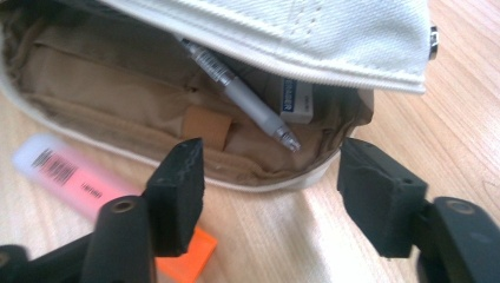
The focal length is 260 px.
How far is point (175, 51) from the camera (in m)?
0.170
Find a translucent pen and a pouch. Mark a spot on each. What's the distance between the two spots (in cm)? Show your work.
Translucent pen: pixel (238, 92), depth ≈ 14.9 cm
Pouch: pixel (102, 76), depth ≈ 16.5 cm
Gap in the image plane ≈ 9.0 cm
Depth gap = 16.5 - 14.9 = 1.6 cm
Distance = √(gap in the image plane² + depth gap²) = √(9.0² + 1.6²) = 9.1 cm
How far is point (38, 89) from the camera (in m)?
0.161
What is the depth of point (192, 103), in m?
0.156
